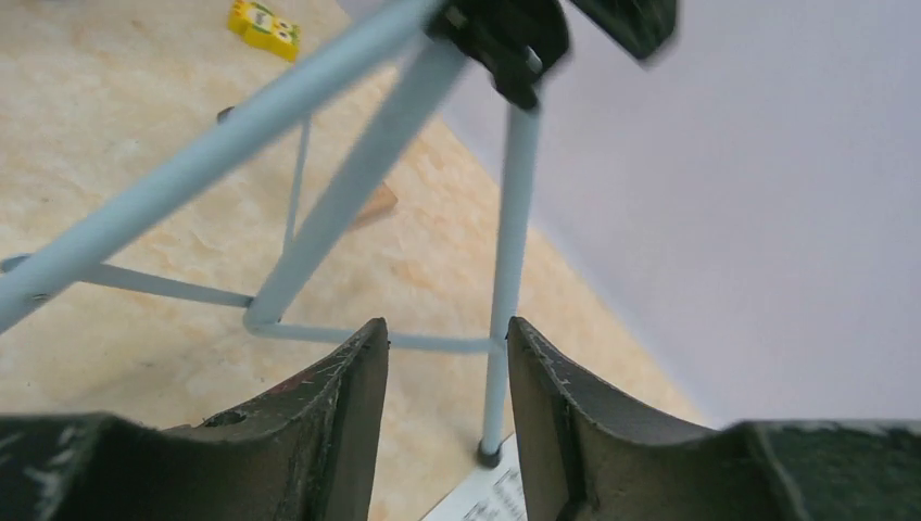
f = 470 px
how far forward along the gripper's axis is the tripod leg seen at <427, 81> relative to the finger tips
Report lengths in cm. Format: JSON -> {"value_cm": 7.8}
